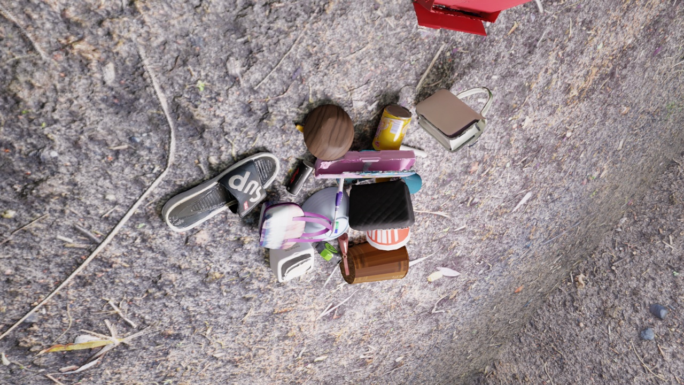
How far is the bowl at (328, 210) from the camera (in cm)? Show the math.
Opposite edges: (325, 187), (325, 240)
Real size: about 13.3 cm
Apparent size = 240 - 187 = 53 px
Focal length: about 490 px
Depth = focal length * real size / apparent size = 490 * 13.3 / 53 = 123.0 cm
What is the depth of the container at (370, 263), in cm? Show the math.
Opposite edges: (339, 265), (408, 258)
Real size: about 20.2 cm
Apparent size = sqrt((408 - 339)^2 + (265 - 258)^2) = 69 px
Depth = focal length * real size / apparent size = 490 * 20.2 / 69 = 143.4 cm
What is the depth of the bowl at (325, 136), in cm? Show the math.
Opposite edges: (328, 104), (328, 161)
Real size: about 12.0 cm
Apparent size = 161 - 104 = 57 px
Depth = focal length * real size / apparent size = 490 * 12.0 / 57 = 103.2 cm
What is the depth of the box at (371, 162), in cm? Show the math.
Opposite edges: (314, 166), (414, 164)
Real size: about 23.0 cm
Apparent size = sqrt((414 - 314)^2 + (166 - 164)^2) = 100 px
Depth = focal length * real size / apparent size = 490 * 23.0 / 100 = 112.7 cm
